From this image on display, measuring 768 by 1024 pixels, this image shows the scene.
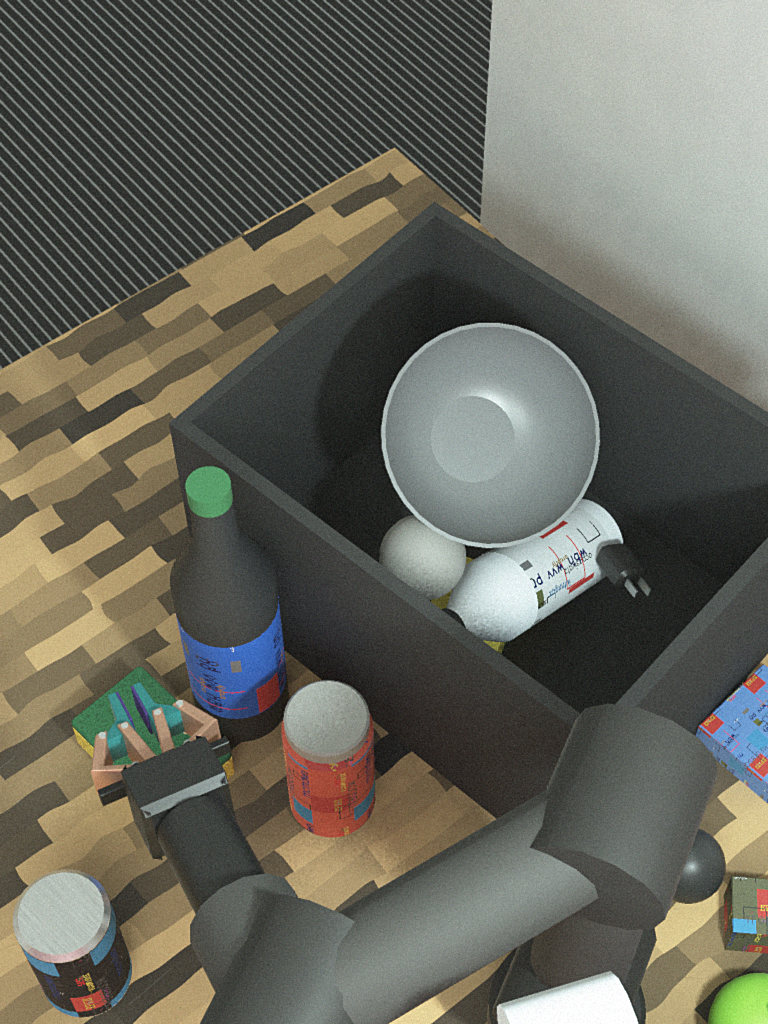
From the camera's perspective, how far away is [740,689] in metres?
1.366

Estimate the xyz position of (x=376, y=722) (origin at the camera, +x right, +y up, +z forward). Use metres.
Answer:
(-0.006, -0.168, 1.382)

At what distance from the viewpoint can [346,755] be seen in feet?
4.004

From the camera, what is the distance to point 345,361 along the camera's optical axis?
141.7 centimetres

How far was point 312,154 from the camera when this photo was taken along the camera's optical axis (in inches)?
105.06

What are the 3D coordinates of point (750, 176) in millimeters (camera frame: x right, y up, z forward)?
(323, 296, 1528)

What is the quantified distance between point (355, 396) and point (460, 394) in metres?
0.152

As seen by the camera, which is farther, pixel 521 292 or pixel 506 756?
pixel 521 292

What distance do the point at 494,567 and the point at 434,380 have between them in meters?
0.150

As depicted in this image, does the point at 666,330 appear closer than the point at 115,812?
No

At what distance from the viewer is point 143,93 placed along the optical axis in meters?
2.748

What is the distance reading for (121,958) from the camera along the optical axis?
1.221 meters

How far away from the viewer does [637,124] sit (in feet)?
5.327

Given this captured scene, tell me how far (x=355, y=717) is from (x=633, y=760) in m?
0.339

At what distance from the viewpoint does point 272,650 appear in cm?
129.0

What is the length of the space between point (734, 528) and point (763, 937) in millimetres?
325

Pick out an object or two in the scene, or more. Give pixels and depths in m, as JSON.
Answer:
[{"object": "bottle", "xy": [532, 575], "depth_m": 1.327}]

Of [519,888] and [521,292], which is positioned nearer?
[519,888]
